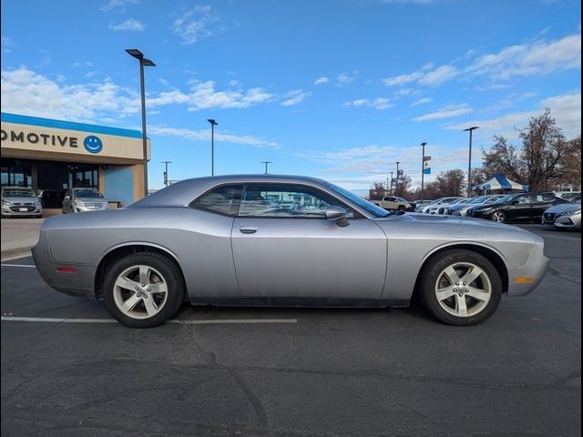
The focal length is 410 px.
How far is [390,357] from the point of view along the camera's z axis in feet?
11.2

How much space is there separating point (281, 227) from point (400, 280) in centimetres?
125

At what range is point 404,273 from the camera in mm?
3957

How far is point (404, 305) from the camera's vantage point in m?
4.11

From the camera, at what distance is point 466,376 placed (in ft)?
10.1

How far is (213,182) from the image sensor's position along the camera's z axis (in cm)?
433

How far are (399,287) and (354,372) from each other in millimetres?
1115

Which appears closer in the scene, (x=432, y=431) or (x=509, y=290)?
(x=432, y=431)

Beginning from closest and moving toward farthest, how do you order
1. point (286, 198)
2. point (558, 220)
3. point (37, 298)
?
point (286, 198), point (37, 298), point (558, 220)

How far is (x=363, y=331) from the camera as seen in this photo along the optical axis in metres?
4.00

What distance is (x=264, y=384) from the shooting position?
298 centimetres

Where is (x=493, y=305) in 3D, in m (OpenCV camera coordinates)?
(1.98, 0.85, 4.05)

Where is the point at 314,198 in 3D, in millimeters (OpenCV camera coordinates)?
(237, -200, 4219)

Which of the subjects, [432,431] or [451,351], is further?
[451,351]

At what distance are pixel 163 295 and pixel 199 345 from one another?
0.71 m

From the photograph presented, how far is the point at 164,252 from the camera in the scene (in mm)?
4078

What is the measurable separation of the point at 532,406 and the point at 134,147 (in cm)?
2813

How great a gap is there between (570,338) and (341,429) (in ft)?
8.79

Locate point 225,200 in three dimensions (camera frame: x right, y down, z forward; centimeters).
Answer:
(-67, -18, 421)

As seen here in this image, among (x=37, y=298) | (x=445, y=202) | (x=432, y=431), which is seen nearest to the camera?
(x=432, y=431)

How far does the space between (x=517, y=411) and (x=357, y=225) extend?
1.98 meters

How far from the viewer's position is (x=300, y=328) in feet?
13.4

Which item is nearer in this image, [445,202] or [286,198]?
[286,198]
